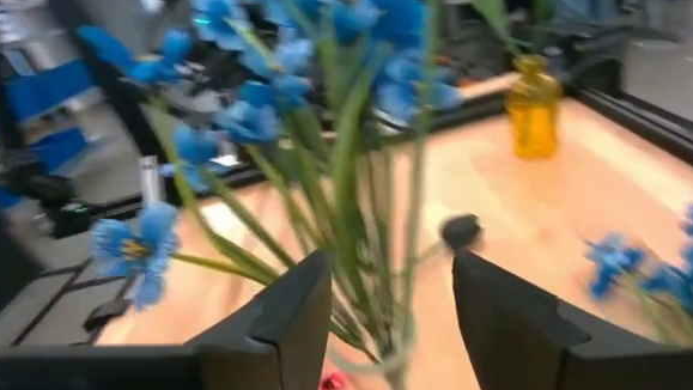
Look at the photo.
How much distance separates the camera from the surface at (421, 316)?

The depth is 0.362 meters.

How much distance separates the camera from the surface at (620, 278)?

The depth is 0.318 meters.

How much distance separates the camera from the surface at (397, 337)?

The depth is 0.184 meters.

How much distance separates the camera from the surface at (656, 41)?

The depth is 2.919 meters.

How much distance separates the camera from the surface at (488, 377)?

The depth is 0.082 meters.

